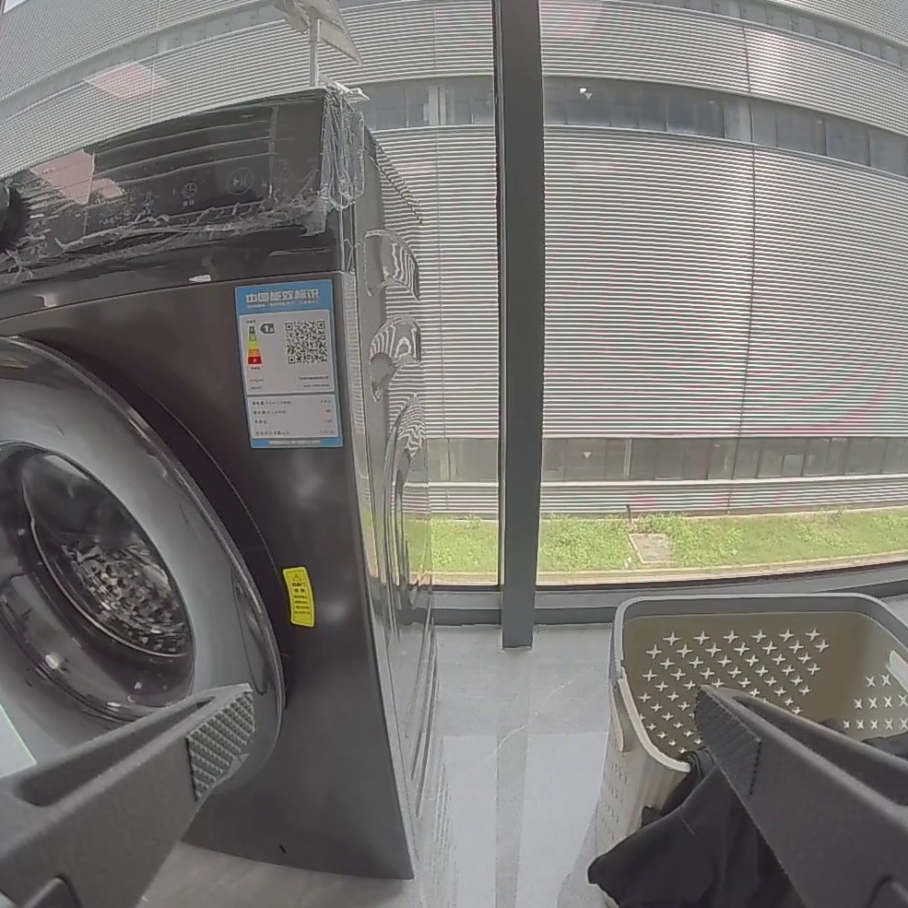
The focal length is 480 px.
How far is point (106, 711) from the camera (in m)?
0.415
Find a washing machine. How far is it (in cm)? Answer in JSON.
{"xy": [149, 349], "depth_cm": 29.7}
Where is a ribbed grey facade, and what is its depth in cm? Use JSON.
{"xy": [783, 305], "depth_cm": 88.4}
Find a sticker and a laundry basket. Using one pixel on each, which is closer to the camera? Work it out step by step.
Sticker: pixel (285, 320), depth ≈ 29.0 cm
Laundry basket: pixel (838, 659), depth ≈ 51.0 cm
Comparison: 29.0 < 51.0
Closer: sticker
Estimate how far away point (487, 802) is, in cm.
62.1
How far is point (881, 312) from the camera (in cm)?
86.8
